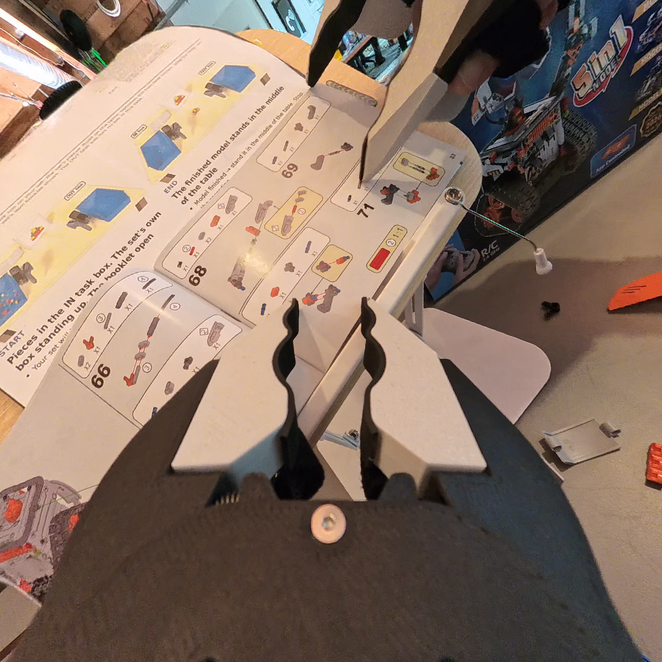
[INFO] the dark blue toy box near (573, 125) range from camera (cm): 28.0
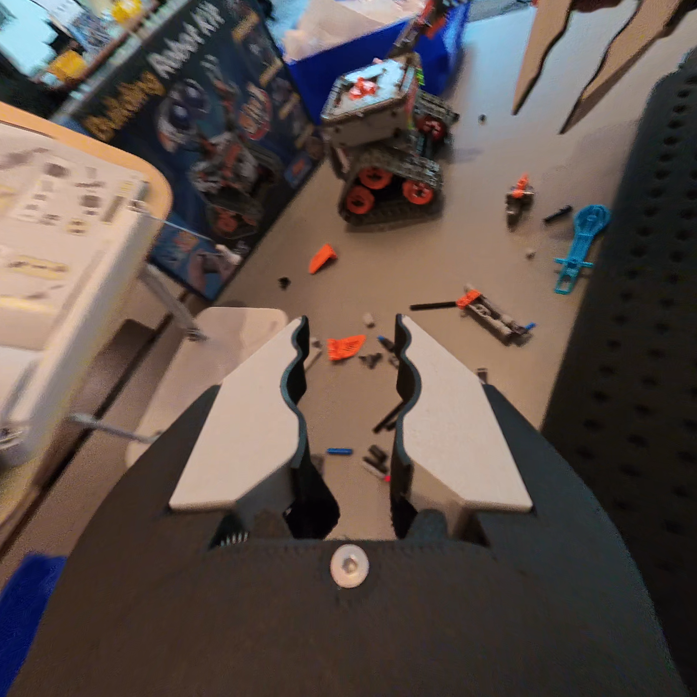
[INFO] the big dark box near (191, 134) range from camera (cm): 36.9
